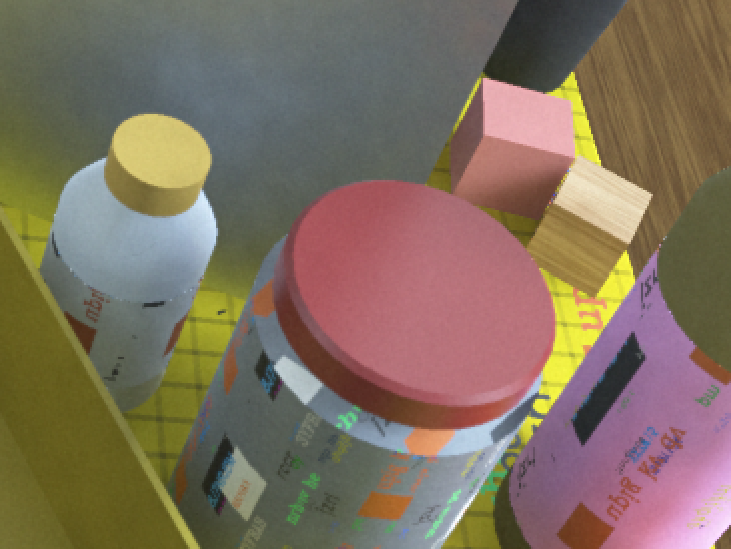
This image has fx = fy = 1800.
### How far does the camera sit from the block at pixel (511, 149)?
It's about 68.8 cm away.

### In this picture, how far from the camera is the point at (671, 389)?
52.2 cm from the camera.

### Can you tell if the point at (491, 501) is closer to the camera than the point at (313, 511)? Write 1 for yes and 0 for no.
0

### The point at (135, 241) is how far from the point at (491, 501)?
My estimate is 16.5 cm.

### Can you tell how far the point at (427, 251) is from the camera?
It's about 49.1 cm away.

